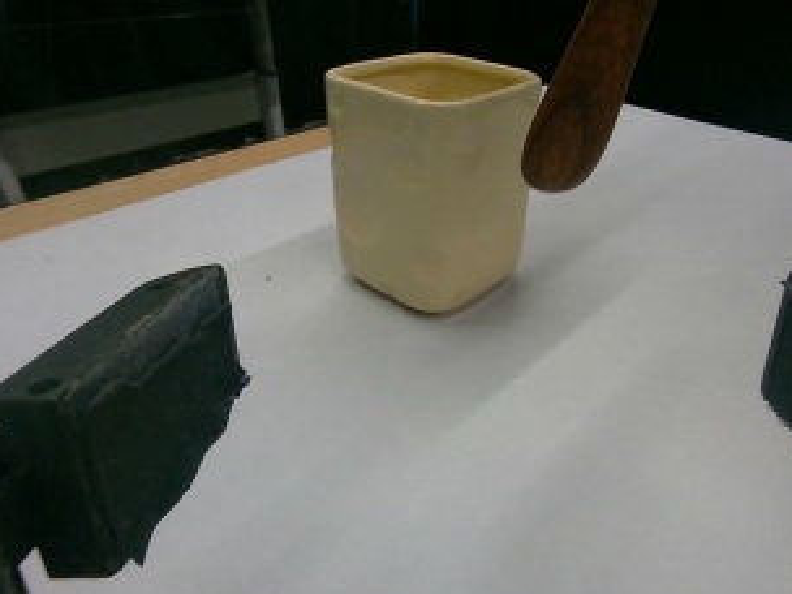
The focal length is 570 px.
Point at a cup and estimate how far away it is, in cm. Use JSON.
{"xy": [428, 110], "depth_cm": 23.0}
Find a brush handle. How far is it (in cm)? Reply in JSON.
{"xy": [584, 95], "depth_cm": 20.0}
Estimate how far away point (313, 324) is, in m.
0.286
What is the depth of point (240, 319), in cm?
28.6
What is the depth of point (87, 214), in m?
0.407
